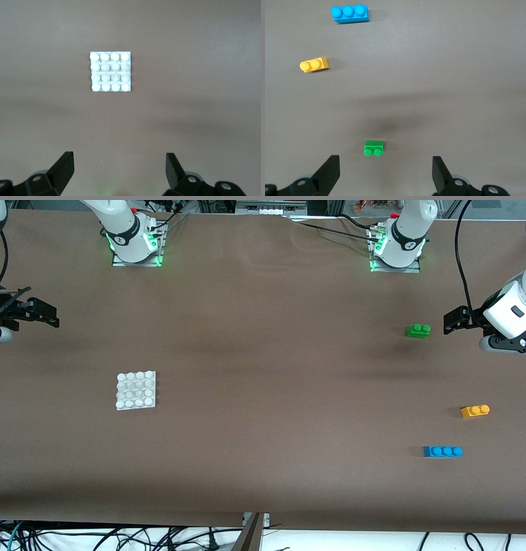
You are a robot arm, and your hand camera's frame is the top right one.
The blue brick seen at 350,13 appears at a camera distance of 17 inches.
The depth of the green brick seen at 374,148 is 21 inches.
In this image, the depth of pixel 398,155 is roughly 23 inches.
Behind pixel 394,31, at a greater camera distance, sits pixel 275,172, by 5 inches.
